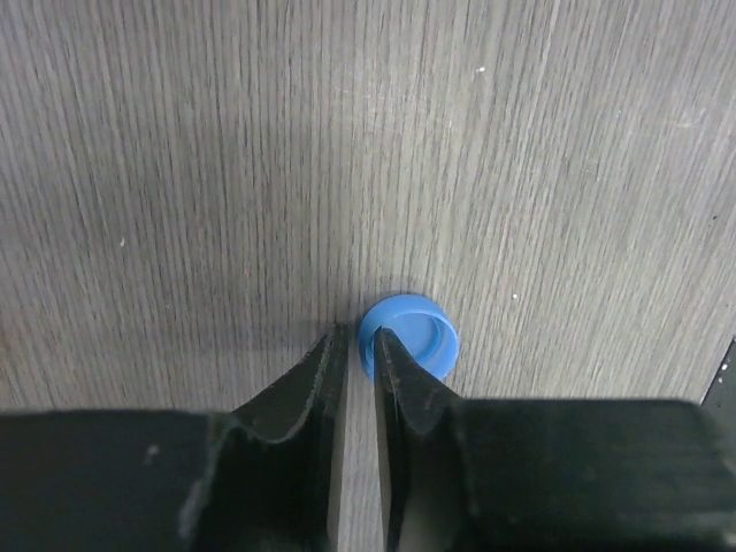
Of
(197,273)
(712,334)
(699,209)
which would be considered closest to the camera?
(197,273)

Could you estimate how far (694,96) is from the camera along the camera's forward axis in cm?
13.9

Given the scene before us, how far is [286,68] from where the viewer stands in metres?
0.115

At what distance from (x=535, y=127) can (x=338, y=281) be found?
7.6 cm

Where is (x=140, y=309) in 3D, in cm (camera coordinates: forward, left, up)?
(13.6, 6.9, -1.0)

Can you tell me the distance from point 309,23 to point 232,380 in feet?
0.363

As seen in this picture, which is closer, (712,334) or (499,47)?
(499,47)

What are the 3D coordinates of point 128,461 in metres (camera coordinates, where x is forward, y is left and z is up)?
(0.037, 0.020, -0.015)

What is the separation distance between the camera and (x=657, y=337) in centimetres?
18.1

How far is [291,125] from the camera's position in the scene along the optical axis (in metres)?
0.121

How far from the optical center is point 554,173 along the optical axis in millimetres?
142

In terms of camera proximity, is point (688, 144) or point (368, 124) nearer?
point (368, 124)

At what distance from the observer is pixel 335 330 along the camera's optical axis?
139mm

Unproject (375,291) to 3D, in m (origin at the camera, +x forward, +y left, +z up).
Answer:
(0.148, -0.002, -0.004)

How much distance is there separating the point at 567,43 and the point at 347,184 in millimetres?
73

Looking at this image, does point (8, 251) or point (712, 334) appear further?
point (712, 334)

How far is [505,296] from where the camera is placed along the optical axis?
6.24 inches

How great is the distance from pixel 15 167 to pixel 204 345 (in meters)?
0.069

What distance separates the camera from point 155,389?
0.487ft

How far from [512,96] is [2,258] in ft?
0.489

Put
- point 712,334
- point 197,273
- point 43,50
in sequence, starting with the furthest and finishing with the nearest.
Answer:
point 712,334, point 197,273, point 43,50

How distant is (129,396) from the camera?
0.485 feet

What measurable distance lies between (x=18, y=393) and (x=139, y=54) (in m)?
0.110
